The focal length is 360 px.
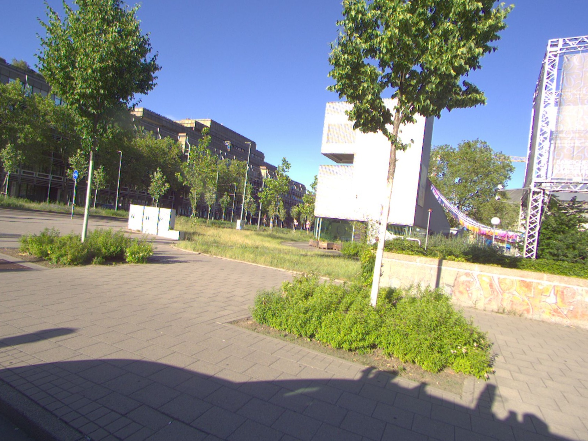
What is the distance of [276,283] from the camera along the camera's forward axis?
8.04 metres

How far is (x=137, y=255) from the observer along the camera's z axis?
27.4 feet

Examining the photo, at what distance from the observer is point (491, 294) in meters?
7.92

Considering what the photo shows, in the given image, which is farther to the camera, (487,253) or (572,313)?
(487,253)

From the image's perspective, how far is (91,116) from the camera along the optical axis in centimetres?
855

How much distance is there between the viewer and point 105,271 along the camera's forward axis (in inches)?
285

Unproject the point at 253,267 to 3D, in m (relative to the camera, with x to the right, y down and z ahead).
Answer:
(-1.15, 1.28, 10.10)

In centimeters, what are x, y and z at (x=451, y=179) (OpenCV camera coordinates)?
(2949, -741, 6949)

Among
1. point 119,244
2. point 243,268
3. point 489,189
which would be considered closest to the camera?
point 119,244

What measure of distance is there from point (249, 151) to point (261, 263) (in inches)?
1039

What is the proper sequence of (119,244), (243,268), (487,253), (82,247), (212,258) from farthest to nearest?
1. (487,253)
2. (212,258)
3. (243,268)
4. (119,244)
5. (82,247)

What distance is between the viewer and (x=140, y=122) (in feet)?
30.2

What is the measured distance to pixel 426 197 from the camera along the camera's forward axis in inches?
1429

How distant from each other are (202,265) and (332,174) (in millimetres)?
27540

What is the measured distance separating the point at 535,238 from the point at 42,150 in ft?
202

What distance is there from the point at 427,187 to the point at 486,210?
119 feet

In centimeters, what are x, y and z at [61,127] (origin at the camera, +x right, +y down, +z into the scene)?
(-3442, -1319, 5267)

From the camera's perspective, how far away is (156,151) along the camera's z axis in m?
70.7

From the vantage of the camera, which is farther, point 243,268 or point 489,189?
point 489,189

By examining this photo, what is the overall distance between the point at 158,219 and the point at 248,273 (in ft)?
38.7

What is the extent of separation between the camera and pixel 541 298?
7524 mm

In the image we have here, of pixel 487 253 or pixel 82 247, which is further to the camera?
pixel 487 253

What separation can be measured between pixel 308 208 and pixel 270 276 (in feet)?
125
